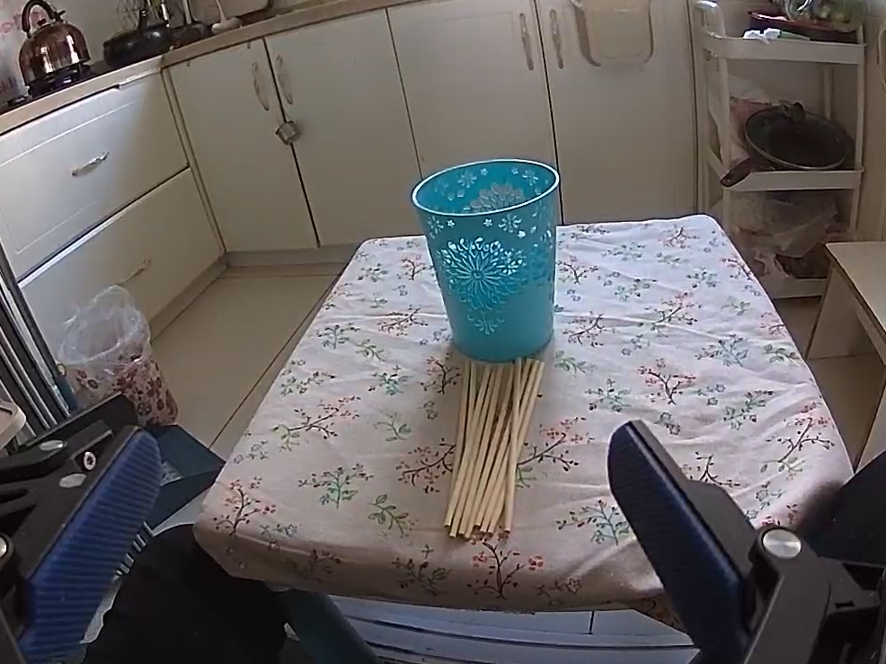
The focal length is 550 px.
Operator: will need to grip the teal perforated basket, how wide is it
In centimetres, please.
Robot: 10.8 cm.
Operator: how long is the teal perforated basket actually, not in the image
In centimetres, please.
Robot: 19.6 cm.
Operator: I'd like to know which is nearer the camera: the teal perforated basket or the plastic bag located at (102, 355).
Robot: The teal perforated basket.
Operator: Work out whether the shelf rack located at (722, 50) or the floral cloth is the more distant one.
Robot: The shelf rack.
